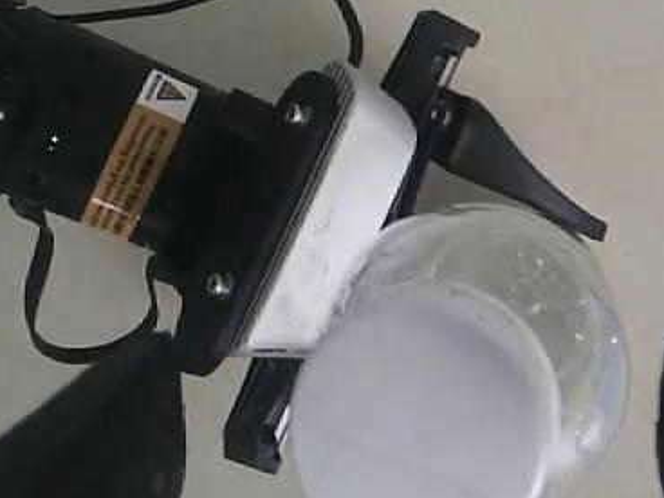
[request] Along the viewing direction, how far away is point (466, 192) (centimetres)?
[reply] Estimated at 36.5 cm.
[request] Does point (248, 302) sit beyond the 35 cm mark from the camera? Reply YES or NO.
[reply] NO.
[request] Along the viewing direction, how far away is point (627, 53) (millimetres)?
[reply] Roughly 351 mm from the viewpoint.
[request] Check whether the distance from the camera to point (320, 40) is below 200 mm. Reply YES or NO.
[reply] NO.
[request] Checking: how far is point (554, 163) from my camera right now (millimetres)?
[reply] About 359 mm.
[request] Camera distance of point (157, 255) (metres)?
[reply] 0.290 m or so.
